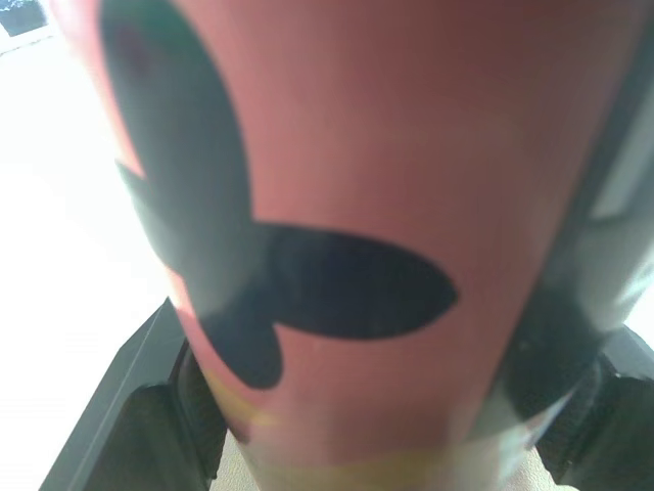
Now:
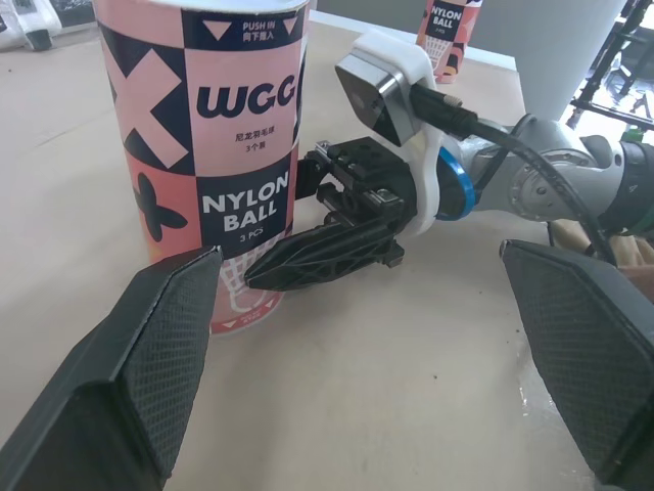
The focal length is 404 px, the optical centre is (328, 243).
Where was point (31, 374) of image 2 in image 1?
out of view
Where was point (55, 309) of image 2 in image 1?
out of view
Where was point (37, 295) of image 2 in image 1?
out of view
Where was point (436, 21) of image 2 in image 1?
out of view
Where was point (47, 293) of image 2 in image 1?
out of view
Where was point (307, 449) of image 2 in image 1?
out of view
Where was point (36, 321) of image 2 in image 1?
out of view
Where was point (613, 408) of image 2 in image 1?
on the gripper
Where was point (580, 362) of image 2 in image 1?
on the gripper
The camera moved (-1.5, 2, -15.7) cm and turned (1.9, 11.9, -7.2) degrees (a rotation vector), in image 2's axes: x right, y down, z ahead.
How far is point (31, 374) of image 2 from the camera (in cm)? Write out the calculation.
In image 1: out of view, so can't triangulate
Depth ≈ 17.9 cm
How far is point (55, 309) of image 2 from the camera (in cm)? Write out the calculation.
In image 1: out of view, so can't triangulate
Depth ≈ 20.6 cm
